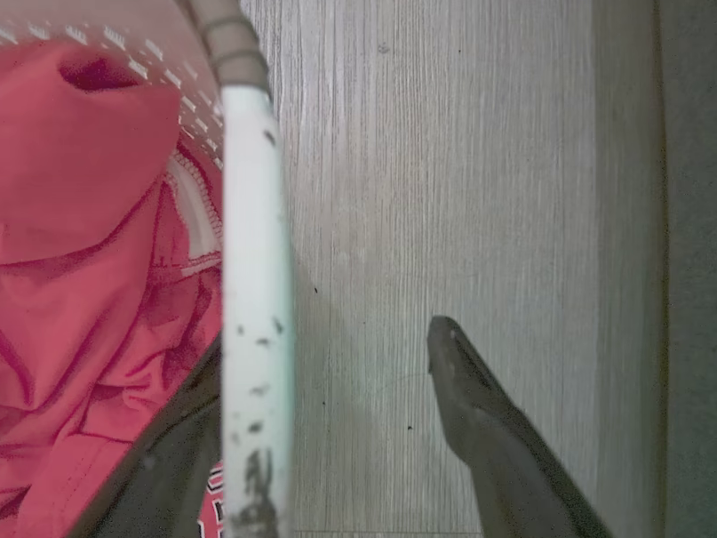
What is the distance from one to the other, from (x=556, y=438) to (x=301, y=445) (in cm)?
13.2

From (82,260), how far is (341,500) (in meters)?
0.172

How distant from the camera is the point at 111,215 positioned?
0.149m

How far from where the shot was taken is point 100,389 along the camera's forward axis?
0.582ft

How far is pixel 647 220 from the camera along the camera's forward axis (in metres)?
0.231

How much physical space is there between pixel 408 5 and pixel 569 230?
14.7 centimetres

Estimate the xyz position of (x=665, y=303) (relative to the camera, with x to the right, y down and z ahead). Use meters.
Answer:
(0.158, 0.018, 0.234)

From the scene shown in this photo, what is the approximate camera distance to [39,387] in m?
0.161

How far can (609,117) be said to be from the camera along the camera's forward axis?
23.3 centimetres

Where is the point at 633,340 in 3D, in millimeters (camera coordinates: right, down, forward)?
(140, 36, 232)

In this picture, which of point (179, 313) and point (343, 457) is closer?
point (179, 313)

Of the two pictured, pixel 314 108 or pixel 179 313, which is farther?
pixel 314 108

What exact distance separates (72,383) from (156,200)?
0.080 meters

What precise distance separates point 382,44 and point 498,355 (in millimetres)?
176

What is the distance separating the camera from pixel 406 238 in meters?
0.233

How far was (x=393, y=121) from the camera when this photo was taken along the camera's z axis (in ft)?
0.766

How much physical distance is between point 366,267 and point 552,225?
9.9 cm

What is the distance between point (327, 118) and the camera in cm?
23.3

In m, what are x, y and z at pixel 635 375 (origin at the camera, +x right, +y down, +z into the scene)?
(0.141, 0.054, 0.231)

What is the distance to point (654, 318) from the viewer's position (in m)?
0.231

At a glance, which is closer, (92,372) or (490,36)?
(92,372)
